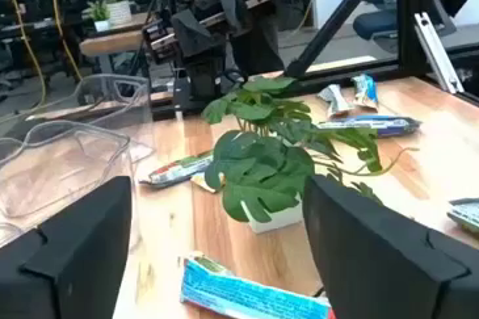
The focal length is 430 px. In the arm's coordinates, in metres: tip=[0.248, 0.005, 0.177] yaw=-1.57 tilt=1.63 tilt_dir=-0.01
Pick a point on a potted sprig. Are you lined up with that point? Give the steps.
Potted sprig: at (270, 152)
Going straight down, the gripper lands: below the picture
Error right in the picture: about 0.046 m
Error up in the picture: about 0.216 m
Picture right, in the arm's axes = (cos(yaw), sin(yaw)) = (cos(-1.57), sin(-1.57)) = (0.001, -1.000)
Picture up, in the arm's axes = (-sin(yaw), cos(yaw)) = (1.000, 0.001)
Move = error right * picture right + error up * picture up = 0.046 * (0.001, -1.000) + 0.216 * (1.000, 0.001) = (0.216, -0.046) m
Target = tip + move = (0.248, 0.005) + (0.216, -0.046) = (0.464, -0.041) m
Distance to move = sqrt(0.216^2 + (-0.046)^2) = 0.221 m
Lined up (within 0.02 m)? 0.221 >= 0.02, so no
